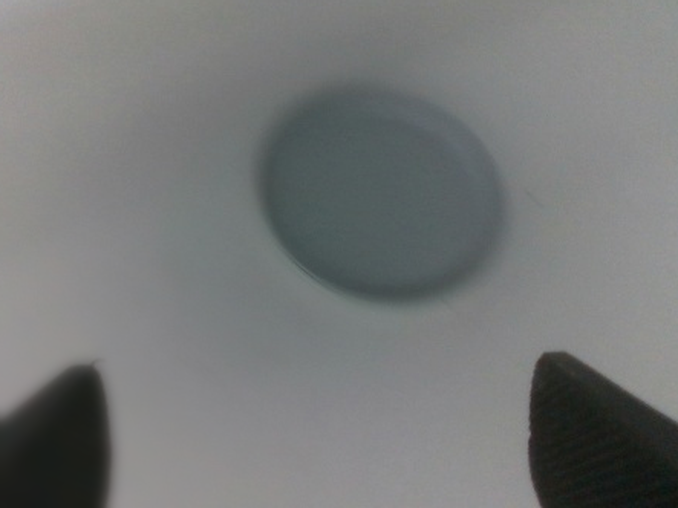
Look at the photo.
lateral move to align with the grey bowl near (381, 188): 2.4 inches to the right.
